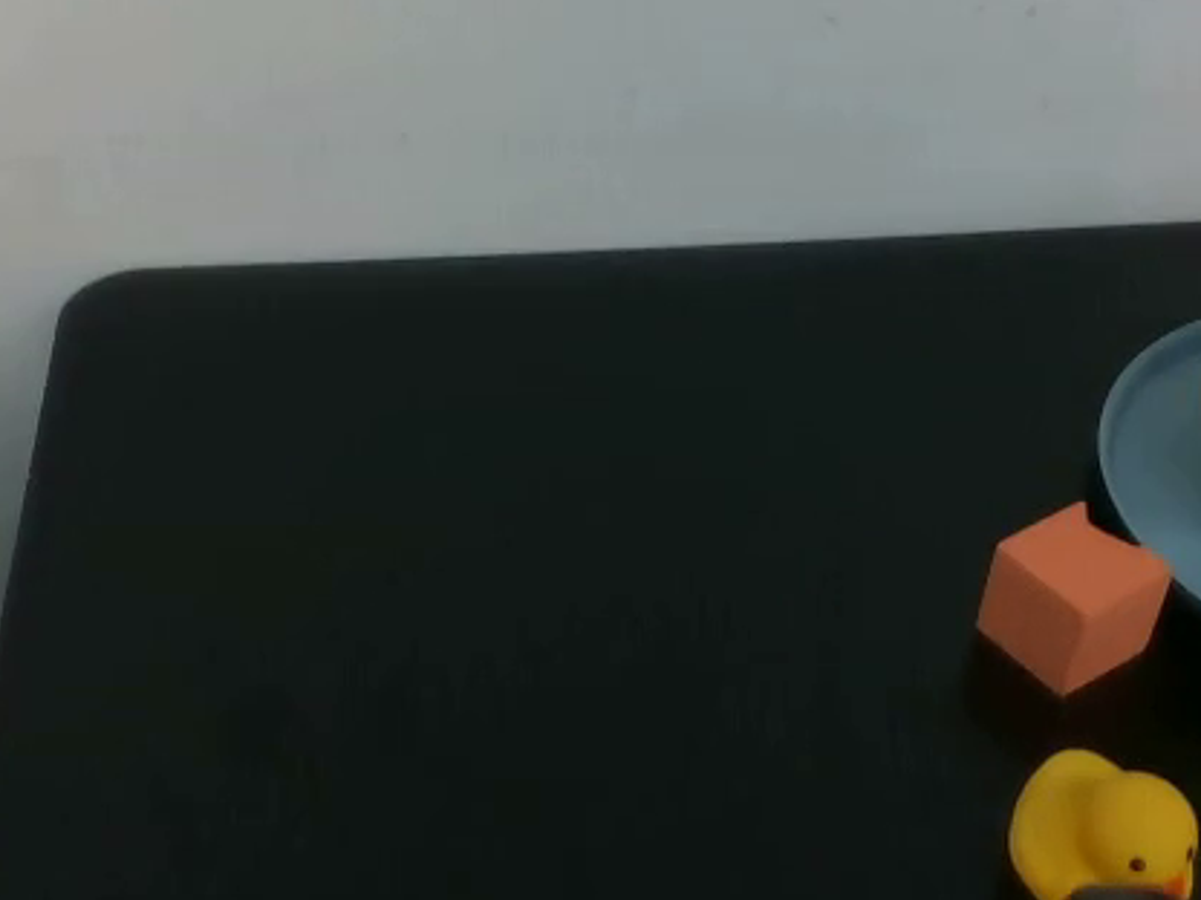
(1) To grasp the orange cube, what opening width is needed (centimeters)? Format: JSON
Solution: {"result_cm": 5.7}
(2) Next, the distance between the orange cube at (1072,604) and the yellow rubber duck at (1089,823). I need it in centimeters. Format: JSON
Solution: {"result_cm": 8.2}
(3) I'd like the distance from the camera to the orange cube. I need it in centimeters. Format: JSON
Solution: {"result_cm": 53.8}
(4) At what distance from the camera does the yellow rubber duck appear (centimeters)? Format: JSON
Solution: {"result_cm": 48.2}
